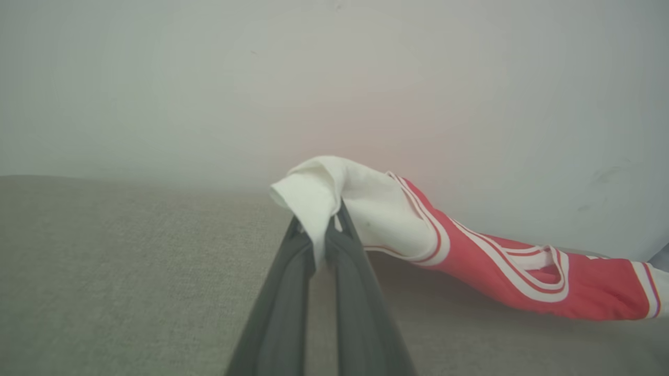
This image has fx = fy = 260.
sensor-to-spot at pixel (483, 323) distance (inches):
9.7
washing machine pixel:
Not in view
greater camera distance (the spot at pixel (115, 157), the spot at pixel (99, 42)):
spot at pixel (115, 157)
the pale wall @ (208, 78) z distance from camera (inches):
16.2
